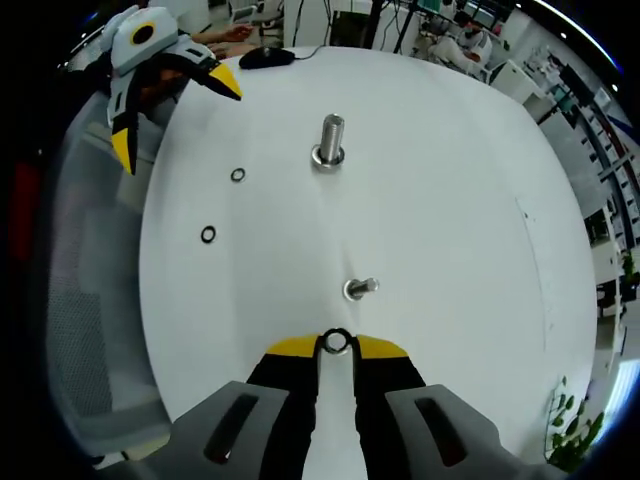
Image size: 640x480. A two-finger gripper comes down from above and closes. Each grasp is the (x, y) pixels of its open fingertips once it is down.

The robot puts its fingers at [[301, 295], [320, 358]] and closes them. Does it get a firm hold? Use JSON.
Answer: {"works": false, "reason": "misses"}

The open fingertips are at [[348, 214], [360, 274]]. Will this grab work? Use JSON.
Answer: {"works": false, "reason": "finger_hits_object"}

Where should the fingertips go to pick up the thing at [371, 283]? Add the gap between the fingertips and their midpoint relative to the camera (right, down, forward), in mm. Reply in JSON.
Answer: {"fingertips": [[339, 297], [384, 278]], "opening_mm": 41, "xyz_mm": [28, 34, 164]}

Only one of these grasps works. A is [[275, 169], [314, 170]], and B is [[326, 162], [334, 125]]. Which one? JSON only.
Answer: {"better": "B", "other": "misses"}

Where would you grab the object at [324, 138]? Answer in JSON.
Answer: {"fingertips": [[309, 141], [350, 147]]}

